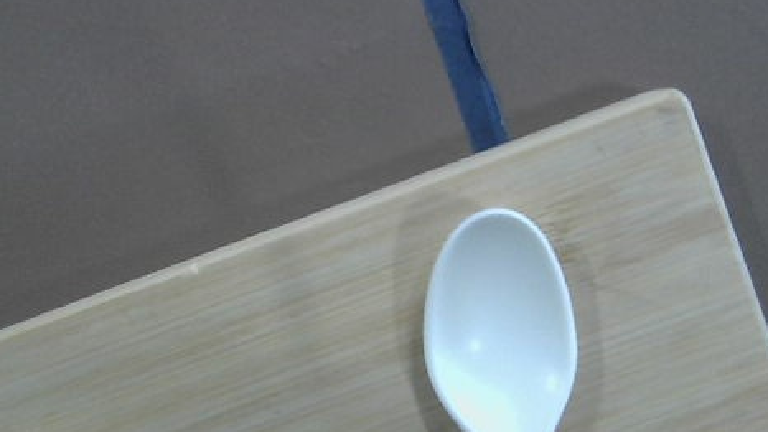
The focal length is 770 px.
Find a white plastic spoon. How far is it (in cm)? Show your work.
Location: (500, 325)
Endpoints: (442, 403), (566, 403)
Size in the image = 566 - 442 = 124 px
True size: about 2.8 cm
Depth = focal length * true size / size in the image = 770 * 2.8 / 124 = 17.4 cm
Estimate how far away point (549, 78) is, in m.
0.20
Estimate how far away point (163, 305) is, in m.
0.18
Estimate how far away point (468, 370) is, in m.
0.17
